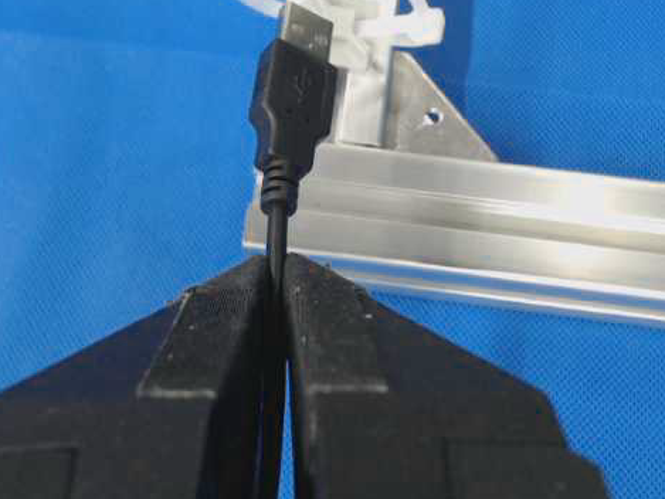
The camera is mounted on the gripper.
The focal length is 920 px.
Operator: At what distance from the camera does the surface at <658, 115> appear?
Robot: about 266 mm
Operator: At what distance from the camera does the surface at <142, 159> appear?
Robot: about 261 mm
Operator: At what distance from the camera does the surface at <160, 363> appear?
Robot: about 99 mm
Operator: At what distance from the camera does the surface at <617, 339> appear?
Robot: about 247 mm
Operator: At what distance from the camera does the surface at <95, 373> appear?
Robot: about 97 mm
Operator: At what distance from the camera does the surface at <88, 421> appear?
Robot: about 84 mm
